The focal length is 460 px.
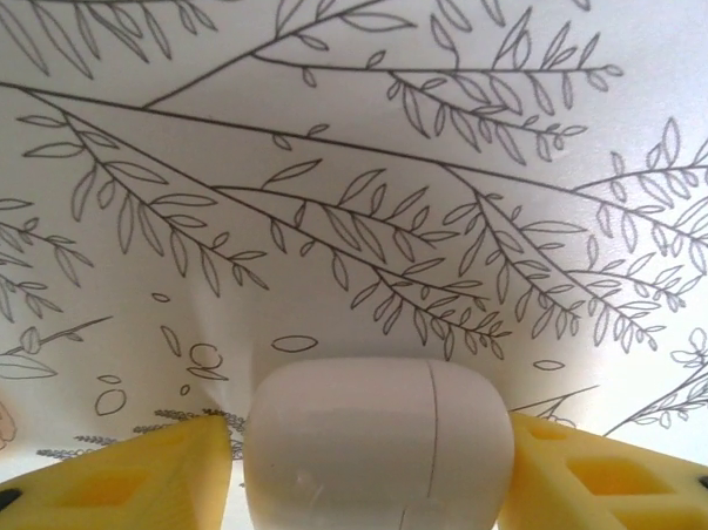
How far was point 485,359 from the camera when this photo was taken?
85 millimetres

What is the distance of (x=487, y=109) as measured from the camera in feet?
0.21

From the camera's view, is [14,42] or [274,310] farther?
[274,310]

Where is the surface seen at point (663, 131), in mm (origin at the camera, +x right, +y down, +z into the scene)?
(44, -19, 65)

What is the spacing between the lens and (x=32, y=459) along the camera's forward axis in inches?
3.81

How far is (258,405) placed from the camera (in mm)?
77

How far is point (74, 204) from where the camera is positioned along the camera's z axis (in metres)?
0.07

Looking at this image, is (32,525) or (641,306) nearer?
(32,525)

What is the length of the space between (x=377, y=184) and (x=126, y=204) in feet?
0.12

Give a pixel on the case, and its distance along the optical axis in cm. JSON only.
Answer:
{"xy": [375, 436], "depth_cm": 7.1}

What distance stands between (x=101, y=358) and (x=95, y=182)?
35 millimetres

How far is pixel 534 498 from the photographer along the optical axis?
71mm

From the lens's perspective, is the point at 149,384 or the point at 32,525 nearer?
the point at 32,525

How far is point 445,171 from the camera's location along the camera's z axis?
0.07 metres

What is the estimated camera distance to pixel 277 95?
2.43 inches

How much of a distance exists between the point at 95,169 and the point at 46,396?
0.167ft

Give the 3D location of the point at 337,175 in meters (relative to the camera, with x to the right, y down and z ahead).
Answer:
(-0.002, -0.013, 0.067)

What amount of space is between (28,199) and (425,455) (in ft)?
0.24
